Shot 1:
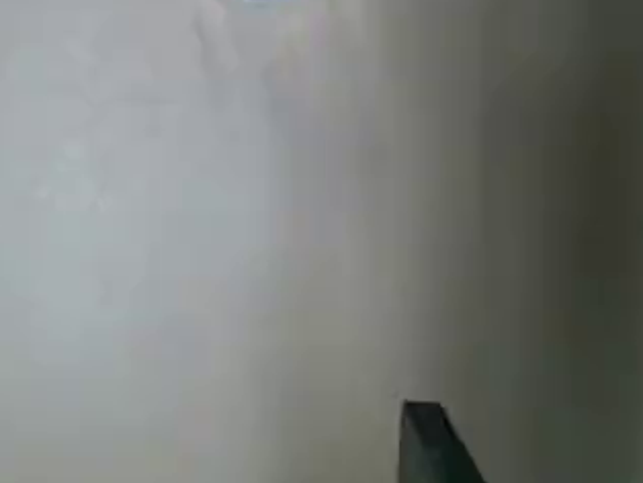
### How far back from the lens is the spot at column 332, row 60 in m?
~0.583 meters.

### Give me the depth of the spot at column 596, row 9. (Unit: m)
~0.588 meters.

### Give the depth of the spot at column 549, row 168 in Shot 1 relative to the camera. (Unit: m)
~0.621 meters.

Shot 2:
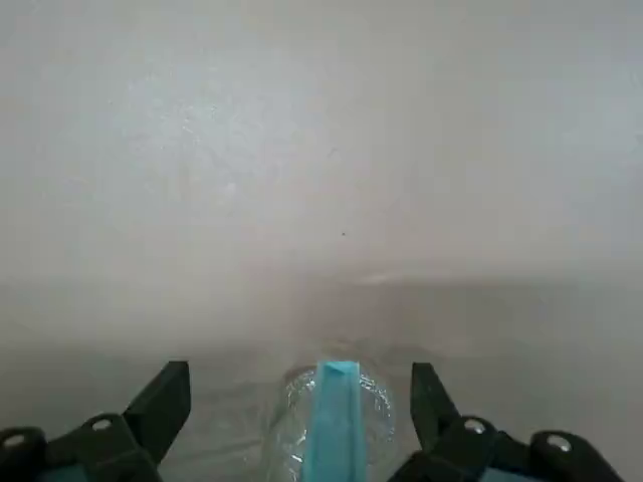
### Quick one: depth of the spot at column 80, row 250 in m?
~0.256 meters.

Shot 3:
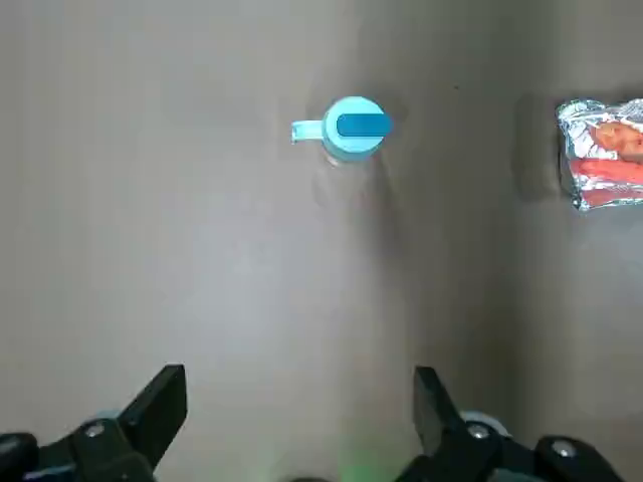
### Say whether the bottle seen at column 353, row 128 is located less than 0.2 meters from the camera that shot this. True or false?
False.

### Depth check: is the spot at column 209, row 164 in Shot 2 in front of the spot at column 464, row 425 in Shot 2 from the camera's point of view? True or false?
False.

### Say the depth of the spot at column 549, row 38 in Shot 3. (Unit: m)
~0.553 meters.

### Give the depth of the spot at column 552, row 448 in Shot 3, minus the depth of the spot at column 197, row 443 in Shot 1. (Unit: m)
-0.578 meters.

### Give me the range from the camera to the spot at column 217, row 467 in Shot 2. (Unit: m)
~0.264 meters.

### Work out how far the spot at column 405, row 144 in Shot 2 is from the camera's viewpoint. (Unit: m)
~0.238 meters.

